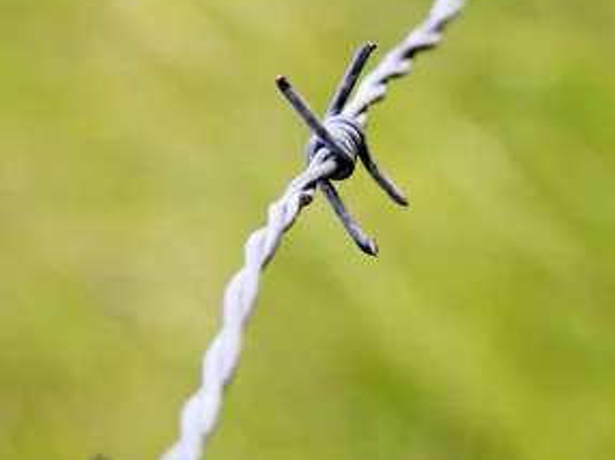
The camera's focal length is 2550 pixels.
**Question:** Report the depth value at the wire twist knot seen at [340, 147]. Round it. Answer in a sentence.
**Answer:** It's about 41 cm away.

